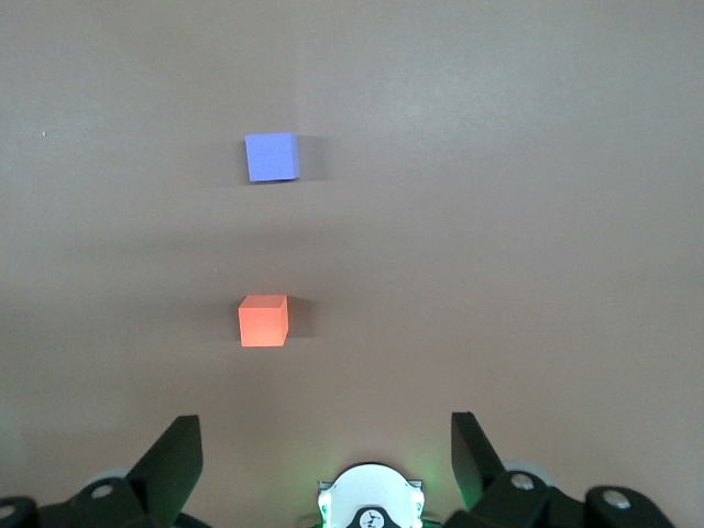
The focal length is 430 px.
From this photo, how wide is the small light sky-blue matte cube near (272, 153) in cm? A rough figure will do. Format: JSON
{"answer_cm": 7}
What is the depth value of the small orange-red matte cube near (262, 312) in cm? A rough figure will do. Format: JSON
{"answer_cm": 61}
Where along the depth axis is the small light sky-blue matte cube near (272, 153), counting from the camera in cm? A rough figure will do. Format: JSON
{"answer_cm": 57}
